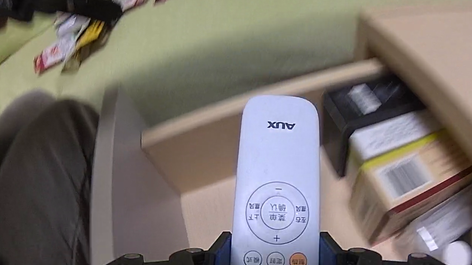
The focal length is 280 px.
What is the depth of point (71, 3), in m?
0.135
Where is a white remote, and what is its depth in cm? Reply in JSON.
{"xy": [275, 219], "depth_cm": 12.1}
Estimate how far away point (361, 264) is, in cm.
8.3
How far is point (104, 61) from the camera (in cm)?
38.3
